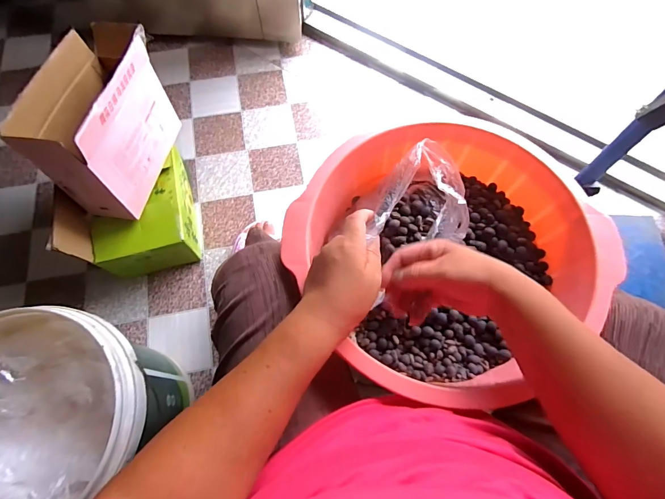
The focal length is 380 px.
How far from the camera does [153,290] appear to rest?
0.880 m

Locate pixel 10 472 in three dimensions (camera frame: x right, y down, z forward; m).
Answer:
(-0.452, 0.313, 0.530)

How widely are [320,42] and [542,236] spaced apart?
3.190ft

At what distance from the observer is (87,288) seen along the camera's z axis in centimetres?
86.2

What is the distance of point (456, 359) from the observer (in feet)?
1.622

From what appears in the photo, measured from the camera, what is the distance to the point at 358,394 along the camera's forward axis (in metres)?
0.428

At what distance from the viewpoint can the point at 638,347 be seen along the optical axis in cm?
39.9

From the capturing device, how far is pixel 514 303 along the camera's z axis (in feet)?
1.097

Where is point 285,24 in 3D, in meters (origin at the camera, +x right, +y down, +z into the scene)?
(-0.135, -0.643, 1.079)

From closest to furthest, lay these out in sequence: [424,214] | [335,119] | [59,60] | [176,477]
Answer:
[176,477]
[424,214]
[59,60]
[335,119]

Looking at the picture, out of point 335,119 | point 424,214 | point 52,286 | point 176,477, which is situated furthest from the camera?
point 335,119

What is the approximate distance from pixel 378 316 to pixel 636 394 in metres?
0.292

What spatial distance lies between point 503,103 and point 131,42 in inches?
36.07

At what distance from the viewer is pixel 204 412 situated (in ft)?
1.006

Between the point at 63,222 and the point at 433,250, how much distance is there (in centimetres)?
70.0

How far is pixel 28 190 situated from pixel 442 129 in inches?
39.70

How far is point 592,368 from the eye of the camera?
0.978 ft

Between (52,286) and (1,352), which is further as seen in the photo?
(52,286)

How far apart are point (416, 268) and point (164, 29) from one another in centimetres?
118.9

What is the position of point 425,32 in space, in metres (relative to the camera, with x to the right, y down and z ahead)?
(0.286, -0.669, 1.164)

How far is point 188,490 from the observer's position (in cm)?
26.9

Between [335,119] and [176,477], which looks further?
[335,119]

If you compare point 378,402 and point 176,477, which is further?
point 378,402
